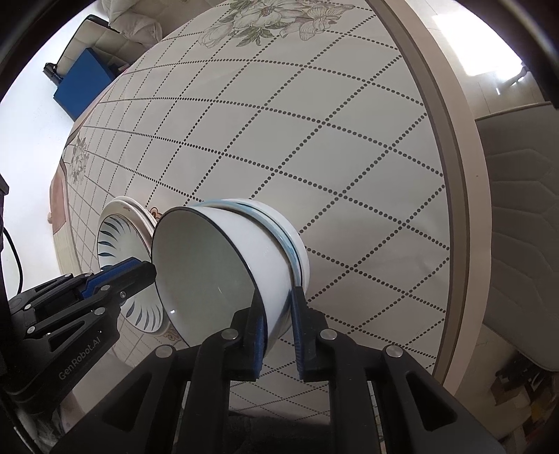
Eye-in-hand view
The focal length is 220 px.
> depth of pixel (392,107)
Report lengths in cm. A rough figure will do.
about 15 centimeters
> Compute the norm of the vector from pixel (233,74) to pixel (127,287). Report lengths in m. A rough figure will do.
about 0.23 meters
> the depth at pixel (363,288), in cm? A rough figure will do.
about 19 centimeters
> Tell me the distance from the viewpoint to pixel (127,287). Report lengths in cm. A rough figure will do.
about 12 centimeters
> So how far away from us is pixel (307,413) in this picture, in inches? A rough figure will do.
about 10 inches
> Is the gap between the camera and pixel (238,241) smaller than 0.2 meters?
yes
